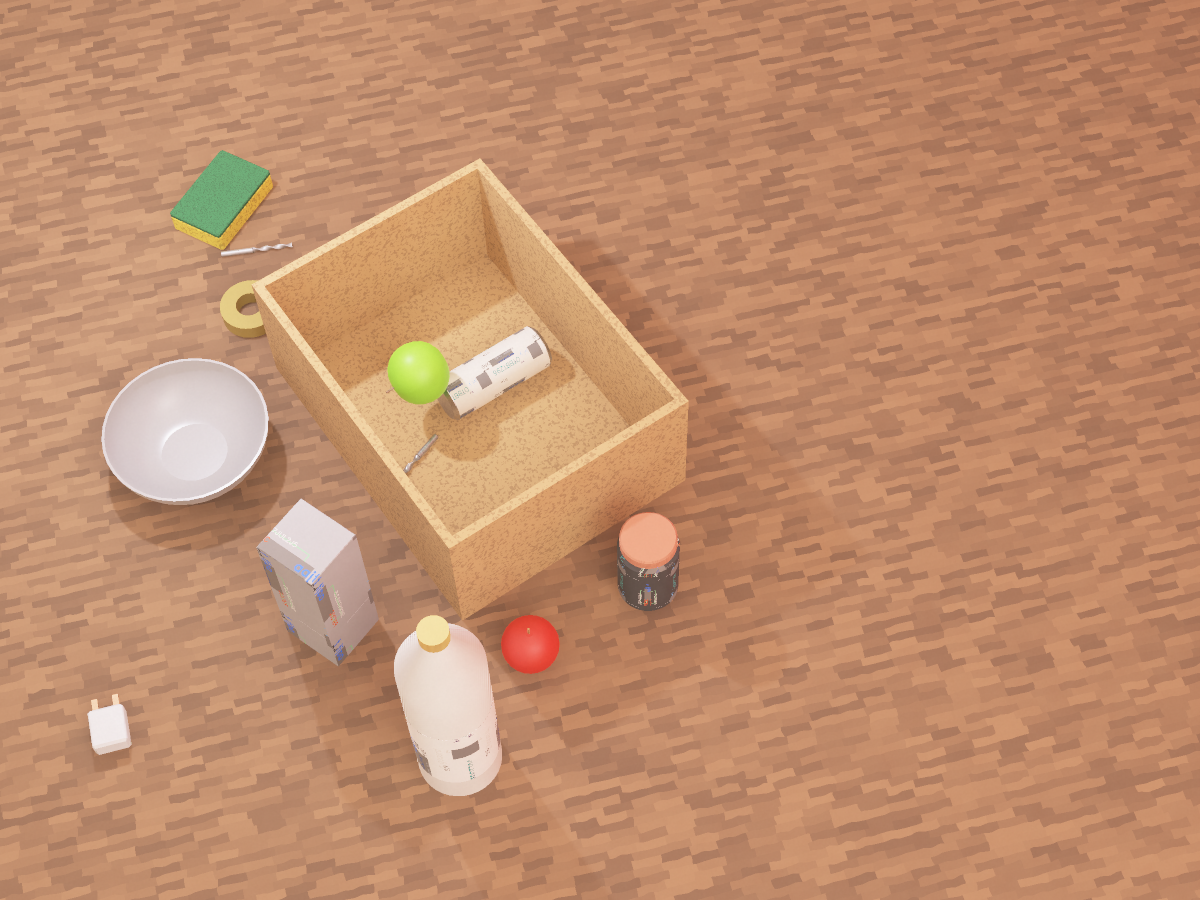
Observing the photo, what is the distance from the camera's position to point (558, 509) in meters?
2.027

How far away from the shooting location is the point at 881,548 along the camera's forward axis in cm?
212.3

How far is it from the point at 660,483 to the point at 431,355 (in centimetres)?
29.0

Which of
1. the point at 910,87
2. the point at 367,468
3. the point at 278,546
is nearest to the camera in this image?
the point at 278,546

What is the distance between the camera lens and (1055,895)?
1924 millimetres

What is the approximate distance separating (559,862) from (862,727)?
348 mm

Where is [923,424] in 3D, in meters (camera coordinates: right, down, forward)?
(0.370, -0.029, 2.202)

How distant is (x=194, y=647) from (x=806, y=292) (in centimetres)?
82.3

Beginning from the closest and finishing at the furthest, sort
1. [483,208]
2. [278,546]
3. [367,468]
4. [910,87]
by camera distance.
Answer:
[278,546] < [367,468] < [483,208] < [910,87]

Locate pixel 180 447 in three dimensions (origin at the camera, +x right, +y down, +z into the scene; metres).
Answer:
(-0.479, -0.003, 2.199)

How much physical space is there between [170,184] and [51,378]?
30.4cm

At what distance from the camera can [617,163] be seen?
7.874 feet

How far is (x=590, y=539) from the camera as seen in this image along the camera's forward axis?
2.134m

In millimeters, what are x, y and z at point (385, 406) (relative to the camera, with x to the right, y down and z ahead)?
(-248, -50, 2223)

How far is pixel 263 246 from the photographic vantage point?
2339 mm

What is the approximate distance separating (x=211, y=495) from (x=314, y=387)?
164 mm

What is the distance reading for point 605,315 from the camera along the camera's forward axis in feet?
6.825

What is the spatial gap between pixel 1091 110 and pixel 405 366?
952 mm

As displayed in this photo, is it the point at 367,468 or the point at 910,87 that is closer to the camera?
the point at 367,468

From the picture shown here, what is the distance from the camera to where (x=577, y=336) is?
7.201 feet

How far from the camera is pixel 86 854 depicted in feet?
6.439

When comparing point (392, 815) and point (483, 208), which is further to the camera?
point (483, 208)
